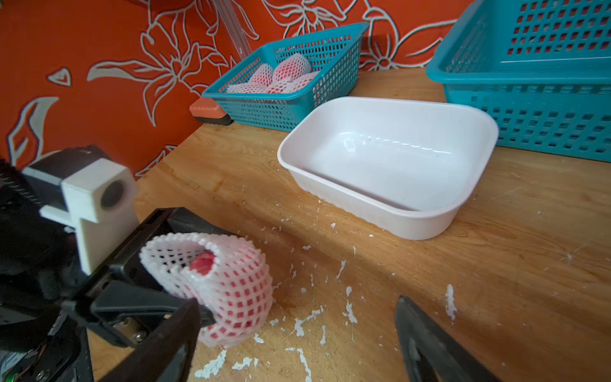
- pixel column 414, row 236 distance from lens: 0.22 m
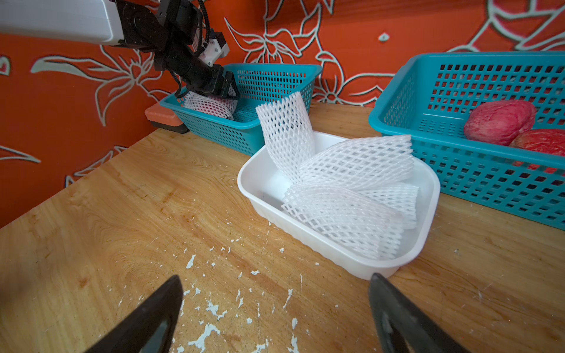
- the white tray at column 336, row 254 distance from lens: 0.21 m
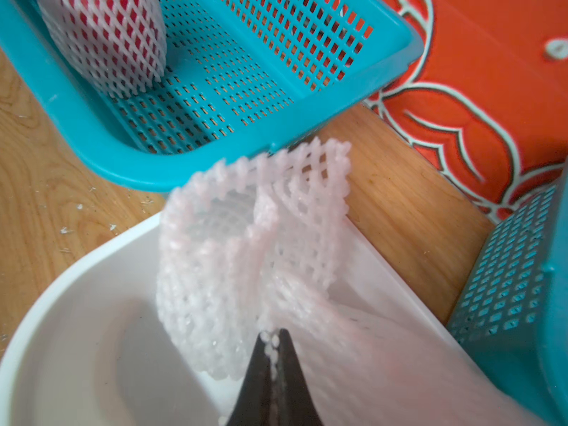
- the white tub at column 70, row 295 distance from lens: 0.09 m
